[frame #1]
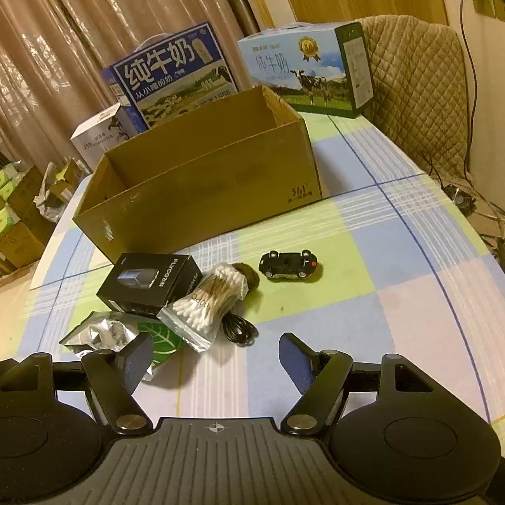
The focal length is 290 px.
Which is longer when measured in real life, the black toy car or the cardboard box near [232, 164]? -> The cardboard box
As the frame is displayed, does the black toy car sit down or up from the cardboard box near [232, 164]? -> Down
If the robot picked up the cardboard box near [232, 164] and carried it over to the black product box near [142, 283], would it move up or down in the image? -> Down
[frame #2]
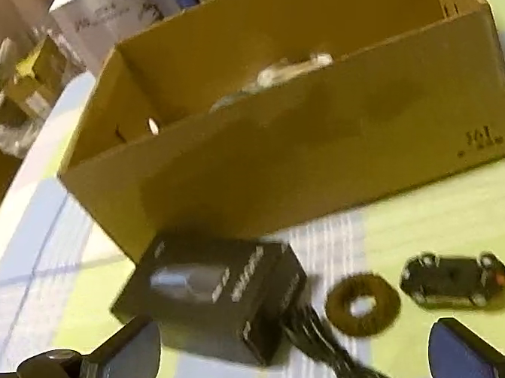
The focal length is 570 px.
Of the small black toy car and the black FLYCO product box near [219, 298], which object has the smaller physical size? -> The small black toy car
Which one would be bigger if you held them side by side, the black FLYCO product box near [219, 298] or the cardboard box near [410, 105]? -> The cardboard box
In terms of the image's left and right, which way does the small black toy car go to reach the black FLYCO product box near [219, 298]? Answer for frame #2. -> Left
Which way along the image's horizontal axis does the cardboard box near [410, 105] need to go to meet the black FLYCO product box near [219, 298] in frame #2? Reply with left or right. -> Left
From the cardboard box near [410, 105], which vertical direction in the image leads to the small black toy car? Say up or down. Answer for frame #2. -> Down
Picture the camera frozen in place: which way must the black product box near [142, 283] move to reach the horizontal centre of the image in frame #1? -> Right
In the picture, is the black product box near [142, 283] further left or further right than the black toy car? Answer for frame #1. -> Left
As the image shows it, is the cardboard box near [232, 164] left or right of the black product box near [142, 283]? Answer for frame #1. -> Right
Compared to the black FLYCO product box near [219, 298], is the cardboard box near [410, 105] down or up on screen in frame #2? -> Up
